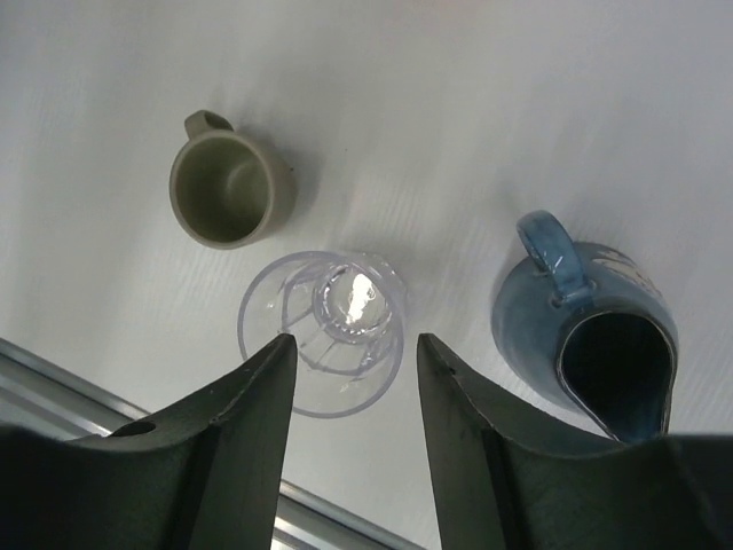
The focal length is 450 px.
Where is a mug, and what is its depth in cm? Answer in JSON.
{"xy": [233, 186], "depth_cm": 29.7}
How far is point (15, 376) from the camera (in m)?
0.372
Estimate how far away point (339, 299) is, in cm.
30.5
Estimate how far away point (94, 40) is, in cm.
31.0
